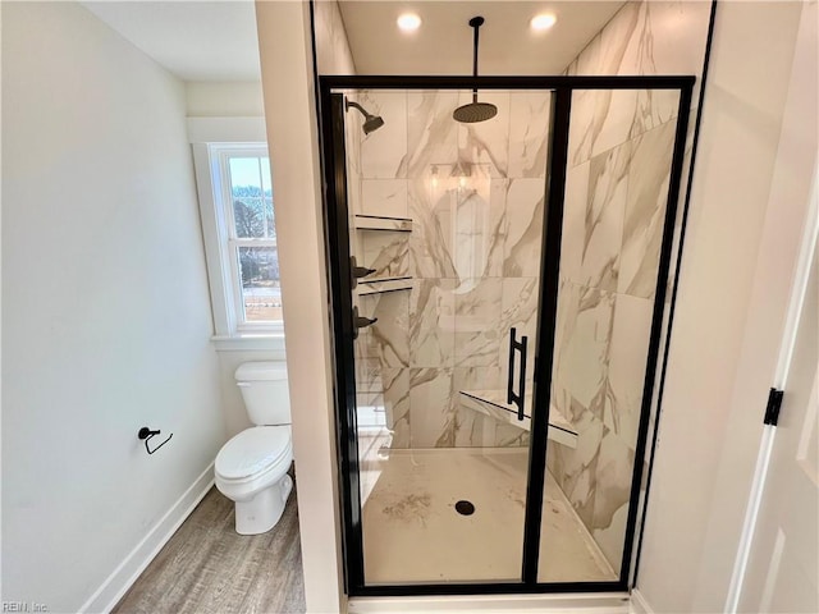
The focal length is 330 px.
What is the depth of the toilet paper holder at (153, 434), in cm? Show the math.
Opposite edges: (137, 435), (173, 435)
Real size ≈ 18.4 cm
Size in the image = 173 − 137 = 36 px
Depth = focal length × real size / size in the image = 330 × 18.4 / 36 = 168.7 cm
